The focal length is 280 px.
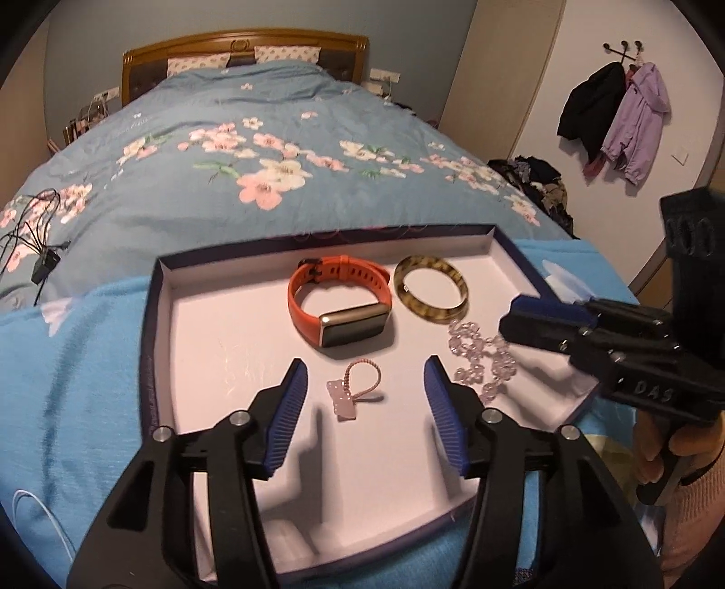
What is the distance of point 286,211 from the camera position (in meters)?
0.35

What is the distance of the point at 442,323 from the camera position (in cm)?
19.7

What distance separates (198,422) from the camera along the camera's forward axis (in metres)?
0.12

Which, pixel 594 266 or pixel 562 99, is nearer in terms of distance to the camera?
pixel 594 266

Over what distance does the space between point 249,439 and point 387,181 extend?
521 millimetres

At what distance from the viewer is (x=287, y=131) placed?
2.120ft

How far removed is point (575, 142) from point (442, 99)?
136.9 centimetres

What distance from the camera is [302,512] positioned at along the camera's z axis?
101mm

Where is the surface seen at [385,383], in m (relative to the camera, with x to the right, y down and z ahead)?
(0.012, 0.053, 0.158)

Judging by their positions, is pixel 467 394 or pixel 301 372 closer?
pixel 467 394

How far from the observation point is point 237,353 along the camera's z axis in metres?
0.15

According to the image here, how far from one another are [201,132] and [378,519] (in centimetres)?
69.3

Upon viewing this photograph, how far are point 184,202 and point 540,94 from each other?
203.5 centimetres

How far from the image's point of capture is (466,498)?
0.380 feet

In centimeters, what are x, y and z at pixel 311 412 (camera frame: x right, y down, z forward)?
(-2.9, 6.4, 13.7)

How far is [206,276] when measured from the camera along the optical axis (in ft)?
0.55

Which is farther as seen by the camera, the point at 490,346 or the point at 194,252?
the point at 490,346
